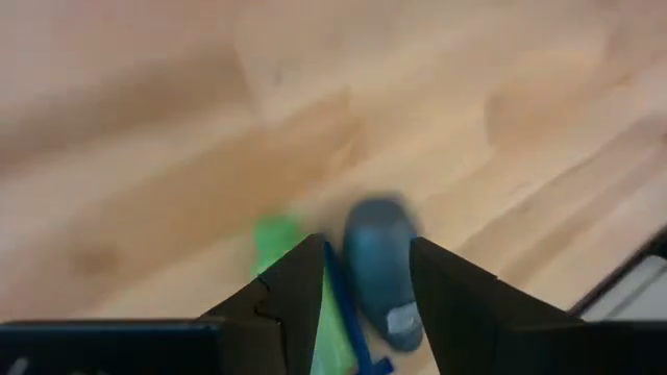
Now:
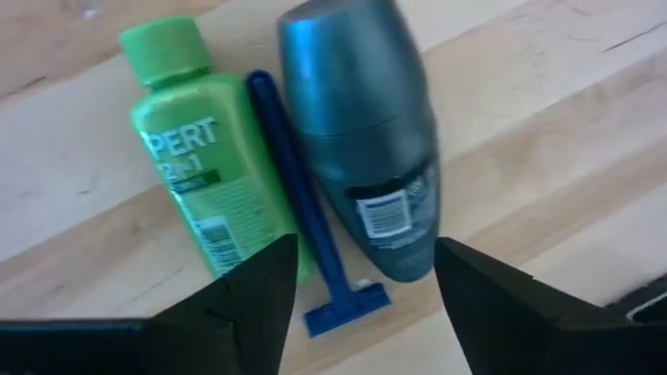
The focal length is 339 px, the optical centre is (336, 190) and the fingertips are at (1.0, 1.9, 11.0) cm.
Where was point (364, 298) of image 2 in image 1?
[378, 368]
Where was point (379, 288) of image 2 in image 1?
[386, 361]
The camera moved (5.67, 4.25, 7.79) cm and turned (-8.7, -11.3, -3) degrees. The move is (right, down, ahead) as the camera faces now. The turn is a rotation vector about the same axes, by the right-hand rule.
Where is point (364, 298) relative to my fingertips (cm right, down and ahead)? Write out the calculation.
Same point in image 1: (378, 368)
Lens distortion: small
With the camera's turn undone = (378, 368) rotated by (8.7, 11.3, 3) degrees = (435, 316)
Disparity in x = 435 − 364 = 71 px
Pixels from centre = 435 − 336 = 99 px
Depth = (focal length × move right − pixels from centre × move ahead) / disparity = (339 × 5.67 − 99 × 7.79) / 71 = (1922.13 − 771.21) / 71 = 1150.92 / 71 = 16.2 cm
Right of the camera = (x − centre x) × depth / focal length = (364 − 336) × 16.2 / 339 = 1.3 cm
Down from the camera = (y − centre y) × depth / focal length = (298 − 190) × 16.2 / 339 = 5.2 cm
From the fingertips = (right, down, depth) − fingertips = (1.3, 5.2, 16.2) − (1.0, 1.9, 11.0) = (0.3, 3.3, 5.2) cm
Is that point where the fingertips would close? no
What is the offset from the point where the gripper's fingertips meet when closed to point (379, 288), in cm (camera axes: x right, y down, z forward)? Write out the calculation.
Same point in image 1: (386, 361)
Lens distortion: small
With the camera's turn undone = (386, 361) rotated by (8.7, 11.3, 3) degrees = (444, 311)
Disparity in x = 444 − 379 = 65 px
Pixels from centre = 444 − 336 = 108 px
Depth = (focal length × move right − pixels from centre × move ahead) / disparity = (339 × 5.67 − 108 × 7.79) / 65 = (1922.13 − 841.32) / 65 = 1080.81 / 65 = 16.6 cm
Right of the camera = (x − centre x) × depth / focal length = (379 − 336) × 16.6 / 339 = 2.1 cm
Down from the camera = (y − centre y) × depth / focal length = (288 − 190) × 16.6 / 339 = 4.8 cm
From the fingertips = (right, down, depth) − fingertips = (2.1, 4.8, 16.6) − (1.0, 1.9, 11.0) = (1.1, 2.9, 5.6) cm
Is that point where the fingertips would close? no
